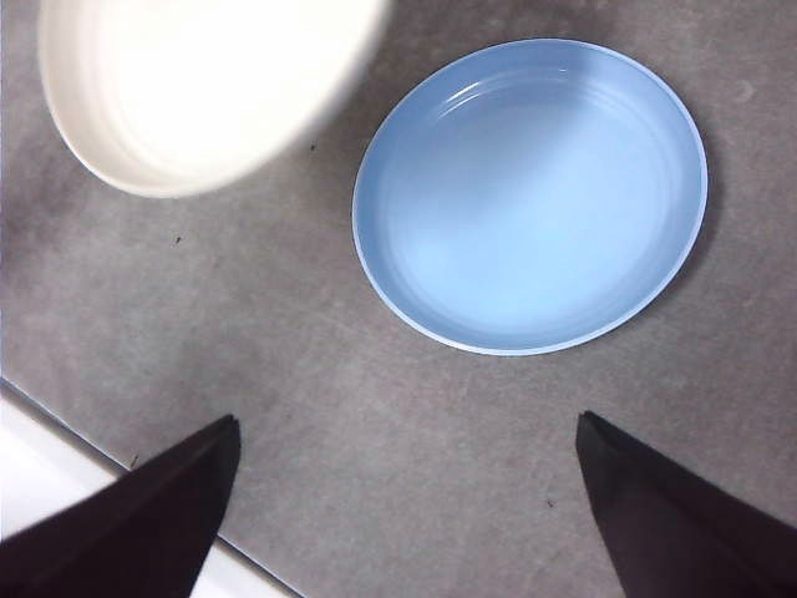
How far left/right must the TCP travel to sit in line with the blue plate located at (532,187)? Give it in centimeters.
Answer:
7.6 cm to the right
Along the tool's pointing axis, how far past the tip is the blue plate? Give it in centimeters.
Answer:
24.2 cm
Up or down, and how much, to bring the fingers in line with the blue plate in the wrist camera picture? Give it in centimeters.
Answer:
1.0 cm up
